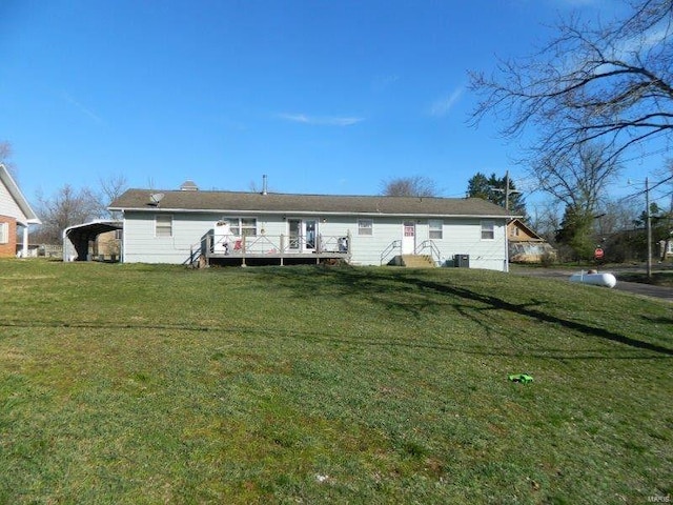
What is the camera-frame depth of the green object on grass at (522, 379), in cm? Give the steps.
Edges: (507, 378), (533, 378)
Physical span across the view ~ 32.4 cm
Apparent span = 533 - 507 = 26 px
Focal length ~ 470 px
Distance = focal length * physical span / apparent span = 470 * 32.4 / 26 = 585.7 cm
